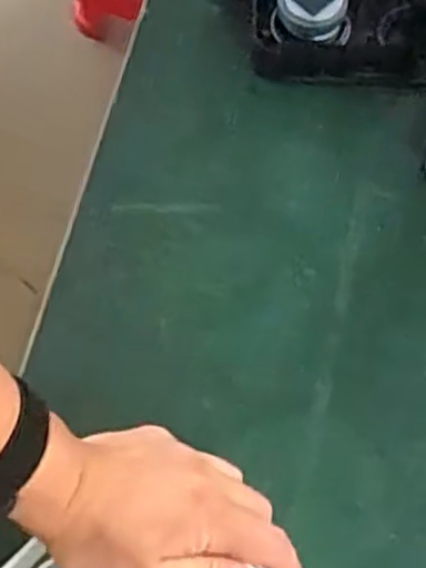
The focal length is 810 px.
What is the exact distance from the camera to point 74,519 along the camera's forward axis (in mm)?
381

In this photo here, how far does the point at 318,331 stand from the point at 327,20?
0.24 meters

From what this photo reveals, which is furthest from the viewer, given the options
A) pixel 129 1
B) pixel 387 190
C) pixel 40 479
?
pixel 129 1

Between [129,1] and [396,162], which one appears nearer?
[396,162]

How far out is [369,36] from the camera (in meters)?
0.64

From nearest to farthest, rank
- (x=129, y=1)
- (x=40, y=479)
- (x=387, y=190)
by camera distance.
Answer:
(x=40, y=479) < (x=387, y=190) < (x=129, y=1)

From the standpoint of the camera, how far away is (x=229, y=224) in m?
0.62

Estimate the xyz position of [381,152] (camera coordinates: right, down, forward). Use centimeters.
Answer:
(12.9, -9.9, 62.0)

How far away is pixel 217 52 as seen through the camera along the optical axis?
26.35 inches

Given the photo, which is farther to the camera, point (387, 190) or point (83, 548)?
point (387, 190)

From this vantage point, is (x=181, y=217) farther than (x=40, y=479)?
Yes

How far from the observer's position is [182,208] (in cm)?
62.2

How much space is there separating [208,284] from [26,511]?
0.852ft

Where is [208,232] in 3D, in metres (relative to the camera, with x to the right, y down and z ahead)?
(-0.003, -0.038, 0.616)

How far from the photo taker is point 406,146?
24.28 inches

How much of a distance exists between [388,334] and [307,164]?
0.15 m

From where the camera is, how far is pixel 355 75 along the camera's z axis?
2.121 ft

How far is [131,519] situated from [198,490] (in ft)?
0.14

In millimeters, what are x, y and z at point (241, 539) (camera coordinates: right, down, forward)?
(14, 132, 408)

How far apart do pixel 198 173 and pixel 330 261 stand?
0.12 metres

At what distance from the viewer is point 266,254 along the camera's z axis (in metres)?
0.60

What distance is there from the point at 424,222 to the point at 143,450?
29.5 centimetres

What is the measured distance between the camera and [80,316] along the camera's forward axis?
0.59m
